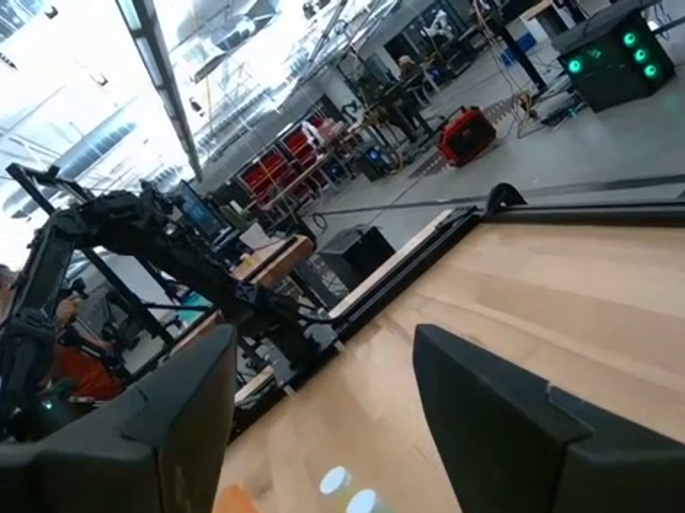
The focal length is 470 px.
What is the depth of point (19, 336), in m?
0.46
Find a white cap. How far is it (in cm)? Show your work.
Location: (338, 478)
Edge pixels: (322, 494), (347, 469)
Size in pixels = √((347 − 322)² + (494 − 469)²) = 35 px
Actual size ≈ 2.9 cm
Depth = focal length × actual size / size in pixels = 470 × 2.9 / 35 = 38.9 cm
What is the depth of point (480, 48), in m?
5.22
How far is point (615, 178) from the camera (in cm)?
236.9
